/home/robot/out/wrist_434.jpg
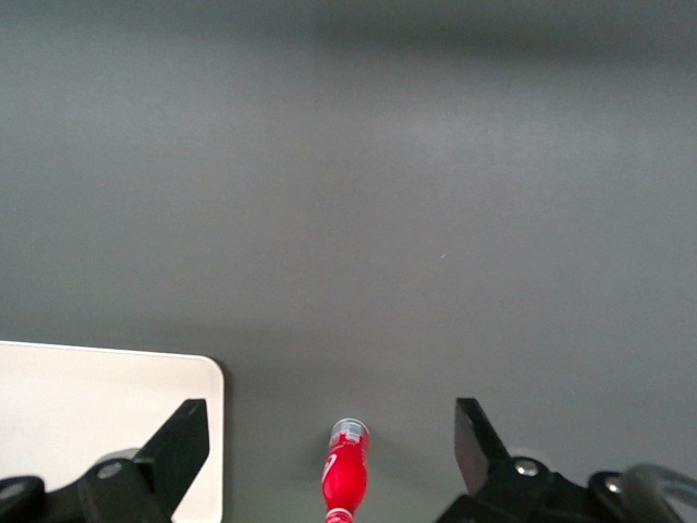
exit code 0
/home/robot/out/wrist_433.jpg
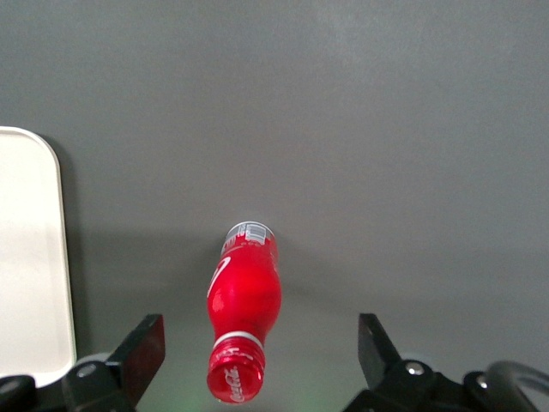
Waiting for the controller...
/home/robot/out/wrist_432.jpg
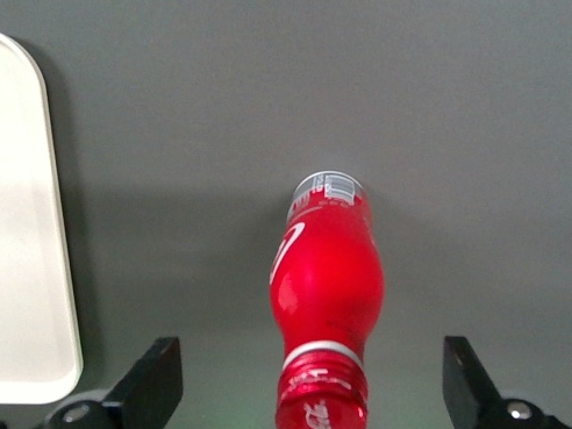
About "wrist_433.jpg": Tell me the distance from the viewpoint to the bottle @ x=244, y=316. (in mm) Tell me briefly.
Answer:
It's about 186 mm away.
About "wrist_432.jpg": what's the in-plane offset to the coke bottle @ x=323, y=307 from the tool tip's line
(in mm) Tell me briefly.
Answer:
I'd say 6 mm to the right and 11 mm up.
